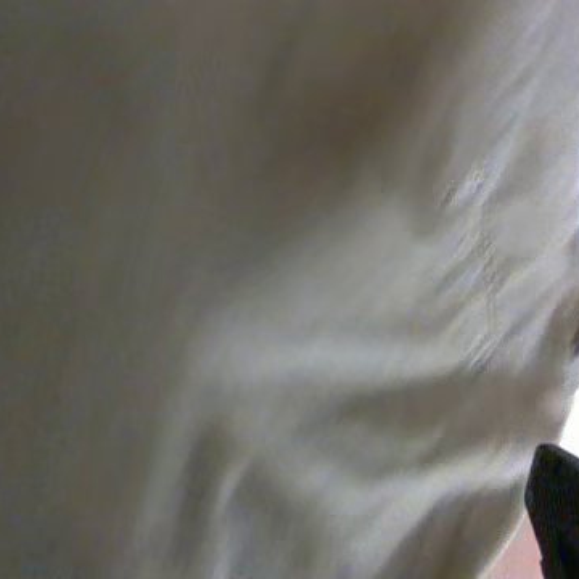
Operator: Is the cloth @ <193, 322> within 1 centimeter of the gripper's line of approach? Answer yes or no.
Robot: No
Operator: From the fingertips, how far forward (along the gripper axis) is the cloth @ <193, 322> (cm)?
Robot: I'd say 4.2 centimeters.
